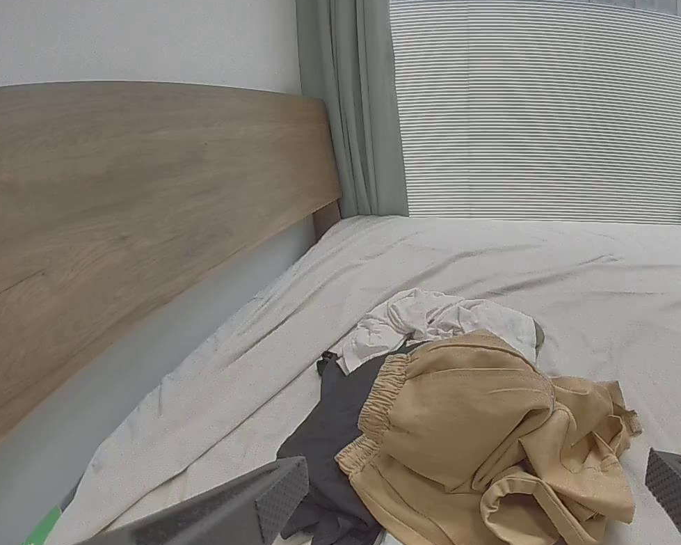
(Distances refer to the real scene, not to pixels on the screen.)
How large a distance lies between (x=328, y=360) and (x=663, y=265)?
89.0 centimetres

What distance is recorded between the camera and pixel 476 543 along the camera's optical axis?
0.253 metres

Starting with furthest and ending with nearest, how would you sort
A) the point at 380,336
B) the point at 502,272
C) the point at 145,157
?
the point at 502,272, the point at 145,157, the point at 380,336

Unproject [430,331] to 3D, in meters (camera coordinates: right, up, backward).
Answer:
(0.141, -0.096, -0.566)

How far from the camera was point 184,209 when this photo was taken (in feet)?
2.402

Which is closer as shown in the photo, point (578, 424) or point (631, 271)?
point (578, 424)

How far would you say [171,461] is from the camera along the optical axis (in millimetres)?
444

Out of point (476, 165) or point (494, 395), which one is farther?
point (476, 165)

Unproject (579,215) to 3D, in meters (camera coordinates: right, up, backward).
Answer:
(0.981, 0.254, -1.273)

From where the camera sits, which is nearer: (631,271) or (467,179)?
(631,271)

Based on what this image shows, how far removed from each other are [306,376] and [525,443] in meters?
0.372

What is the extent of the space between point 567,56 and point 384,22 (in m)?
0.728

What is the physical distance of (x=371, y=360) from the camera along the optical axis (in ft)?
1.656

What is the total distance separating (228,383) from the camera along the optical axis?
0.585 metres

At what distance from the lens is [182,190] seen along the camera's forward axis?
2.391ft

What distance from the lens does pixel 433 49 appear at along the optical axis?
1273mm

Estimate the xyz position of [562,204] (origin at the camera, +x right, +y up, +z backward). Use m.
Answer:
(0.902, 0.295, -1.286)

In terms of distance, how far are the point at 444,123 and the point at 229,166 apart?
89.6 cm

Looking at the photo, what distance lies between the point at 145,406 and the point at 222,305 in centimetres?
34.2

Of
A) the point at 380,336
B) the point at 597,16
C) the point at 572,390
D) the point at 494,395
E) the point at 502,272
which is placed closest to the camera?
the point at 494,395

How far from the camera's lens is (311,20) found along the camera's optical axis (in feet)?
4.090

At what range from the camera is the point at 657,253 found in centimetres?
78.5

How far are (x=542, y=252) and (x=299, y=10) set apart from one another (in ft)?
4.131
